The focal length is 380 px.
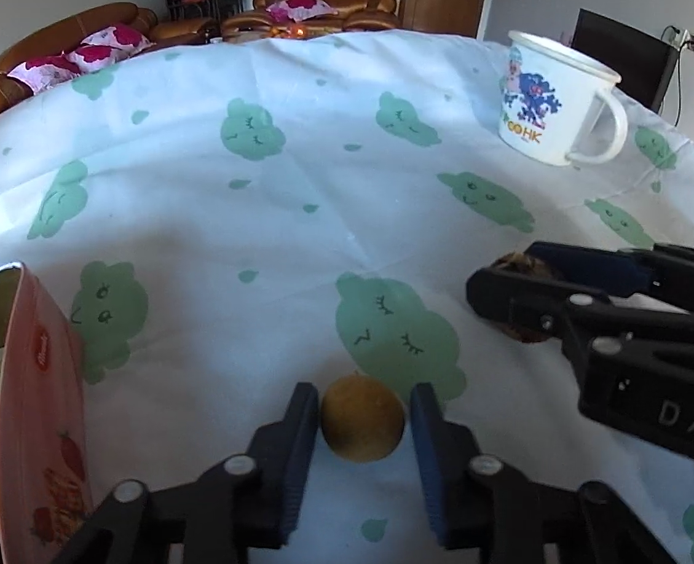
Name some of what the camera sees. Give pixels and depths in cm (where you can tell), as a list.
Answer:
- open pink tin (46, 409)
- small yellow-brown fruit (362, 419): 10.1 cm
- tablecloth (276, 225): 18.7 cm

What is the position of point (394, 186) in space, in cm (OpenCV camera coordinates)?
(2.8, -5.7, 21.6)

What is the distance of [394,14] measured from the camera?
2861mm

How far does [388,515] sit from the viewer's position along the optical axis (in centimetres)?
10.0

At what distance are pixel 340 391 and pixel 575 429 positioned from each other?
0.095 m

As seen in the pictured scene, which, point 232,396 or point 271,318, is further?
point 271,318

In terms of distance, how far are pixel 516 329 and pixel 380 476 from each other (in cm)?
6.9

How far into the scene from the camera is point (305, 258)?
172 millimetres

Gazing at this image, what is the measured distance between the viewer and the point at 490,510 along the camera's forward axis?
0.061m

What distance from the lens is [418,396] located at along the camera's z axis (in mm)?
106

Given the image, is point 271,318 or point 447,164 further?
point 447,164

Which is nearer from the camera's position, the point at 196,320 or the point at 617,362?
the point at 617,362

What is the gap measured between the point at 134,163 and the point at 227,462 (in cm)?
22.4

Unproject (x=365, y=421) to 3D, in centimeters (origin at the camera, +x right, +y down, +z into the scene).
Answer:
(0.5, 3.9, 10.1)

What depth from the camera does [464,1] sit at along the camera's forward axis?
301.4 centimetres

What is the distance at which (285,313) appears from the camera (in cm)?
15.1

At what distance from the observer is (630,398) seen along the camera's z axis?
0.194 feet

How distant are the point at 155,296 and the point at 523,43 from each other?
0.969ft
